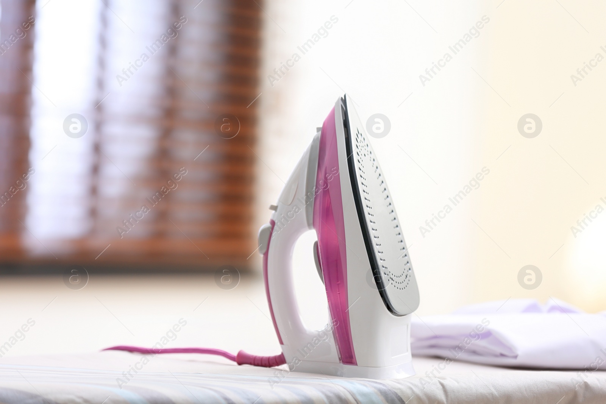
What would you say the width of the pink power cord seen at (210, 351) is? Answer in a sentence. The pink power cord seen at (210, 351) is approximately 0.006m in width.
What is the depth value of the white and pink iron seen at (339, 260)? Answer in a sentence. The white and pink iron seen at (339, 260) has a depth from the camera of 0.777m.
